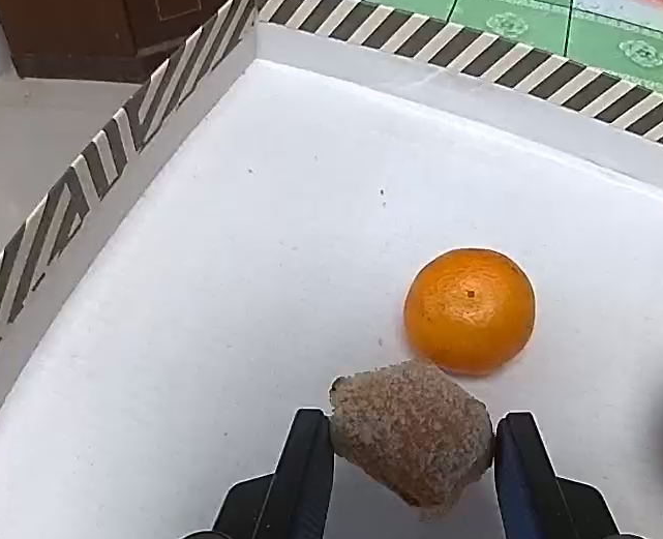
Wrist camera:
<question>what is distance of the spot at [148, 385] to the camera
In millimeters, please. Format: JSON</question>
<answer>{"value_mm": 168}</answer>
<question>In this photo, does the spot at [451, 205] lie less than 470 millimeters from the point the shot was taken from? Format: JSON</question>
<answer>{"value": true}</answer>
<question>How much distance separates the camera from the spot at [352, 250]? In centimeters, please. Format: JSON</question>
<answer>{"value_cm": 19.6}</answer>
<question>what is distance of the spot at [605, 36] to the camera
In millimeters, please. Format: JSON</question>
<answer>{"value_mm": 285}</answer>
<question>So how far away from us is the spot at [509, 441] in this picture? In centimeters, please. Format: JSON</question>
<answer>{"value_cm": 10.6}</answer>
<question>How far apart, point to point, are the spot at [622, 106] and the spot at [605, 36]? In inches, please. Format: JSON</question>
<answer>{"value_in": 4.3}</answer>
